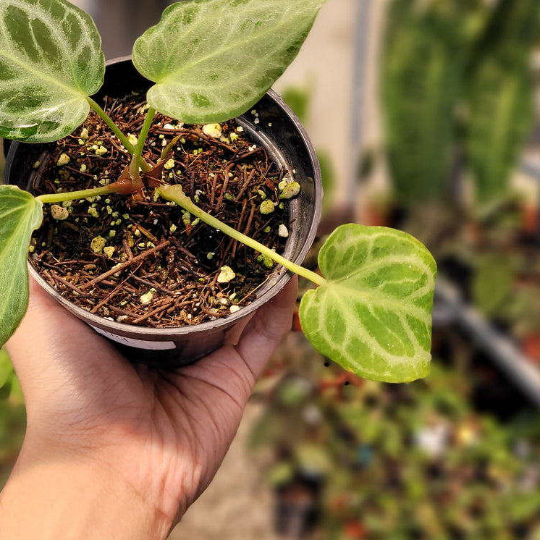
What's the actual width across the plastic nursery pot @ column 298, row 221 (cm)?
=> Approximately 10.2 cm
Can you tell how far the plastic nursery pot @ column 298, row 221 is from the camera (cm)?
=> Approximately 29.1 cm
